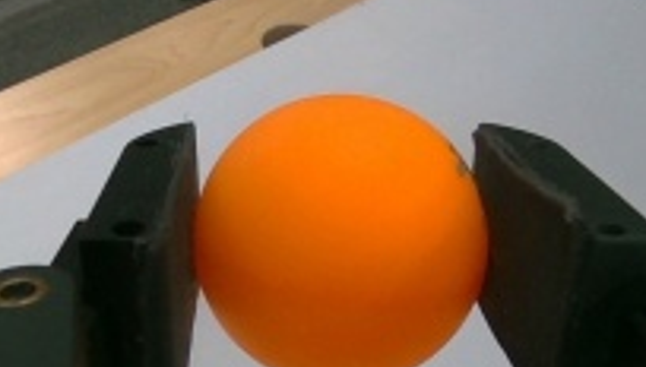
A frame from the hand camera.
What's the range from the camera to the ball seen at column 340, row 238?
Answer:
~0.091 metres.
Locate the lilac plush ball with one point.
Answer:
I can't tell, because I don't see any lilac plush ball.
